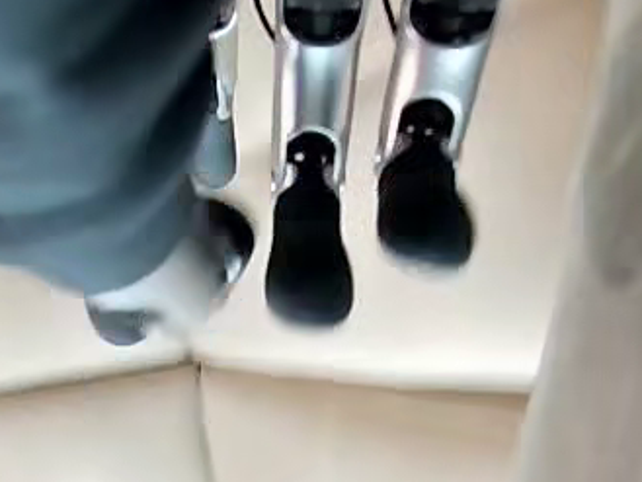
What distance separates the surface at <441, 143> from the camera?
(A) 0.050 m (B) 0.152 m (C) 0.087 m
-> B
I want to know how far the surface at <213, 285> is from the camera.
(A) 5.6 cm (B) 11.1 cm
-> B
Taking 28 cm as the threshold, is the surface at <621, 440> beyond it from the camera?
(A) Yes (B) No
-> B
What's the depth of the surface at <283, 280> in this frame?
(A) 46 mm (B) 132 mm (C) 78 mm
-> B
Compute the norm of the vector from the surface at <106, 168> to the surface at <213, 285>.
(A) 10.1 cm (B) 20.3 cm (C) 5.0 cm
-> C
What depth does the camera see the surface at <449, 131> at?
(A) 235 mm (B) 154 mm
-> B
